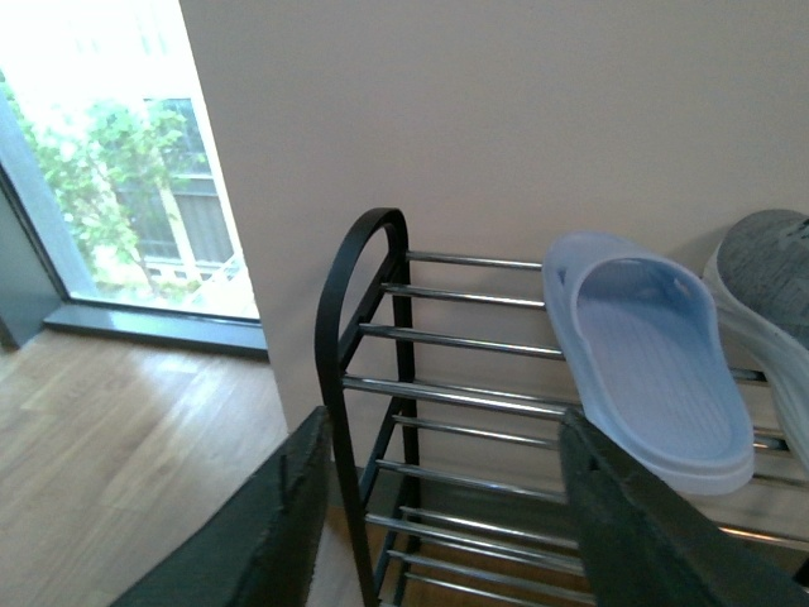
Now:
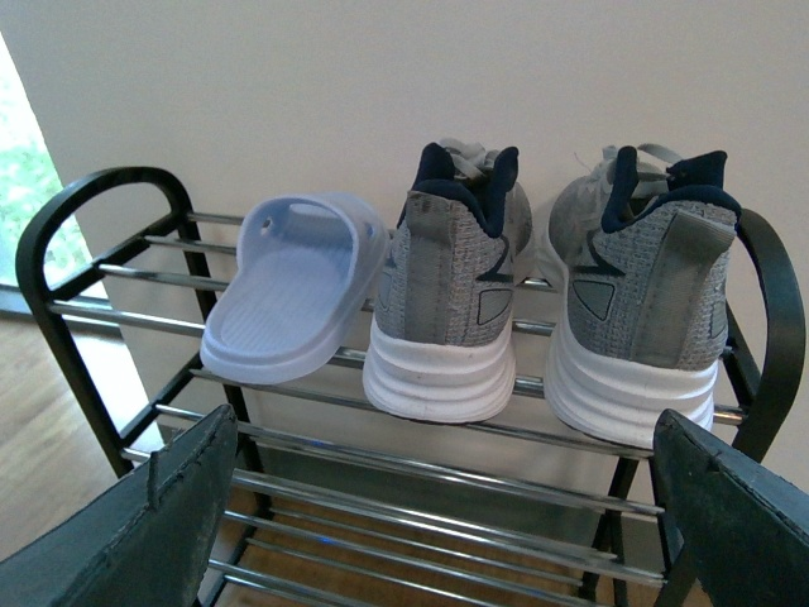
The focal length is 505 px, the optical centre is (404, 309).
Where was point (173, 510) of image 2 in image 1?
on the gripper
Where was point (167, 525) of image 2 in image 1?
on the gripper
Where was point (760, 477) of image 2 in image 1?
on the gripper
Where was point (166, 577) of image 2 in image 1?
on the gripper
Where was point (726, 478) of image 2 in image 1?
on the gripper
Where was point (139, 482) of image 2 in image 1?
on the gripper
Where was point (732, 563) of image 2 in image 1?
on the gripper
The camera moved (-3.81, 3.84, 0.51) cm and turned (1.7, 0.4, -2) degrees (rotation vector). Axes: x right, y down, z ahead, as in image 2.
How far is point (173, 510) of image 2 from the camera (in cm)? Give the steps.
In image 1: it moves with the camera, so can't triangulate
Estimated depth ≈ 7.5 cm
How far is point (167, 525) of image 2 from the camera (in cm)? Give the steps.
In image 1: it moves with the camera, so can't triangulate
Estimated depth ≈ 7.4 cm
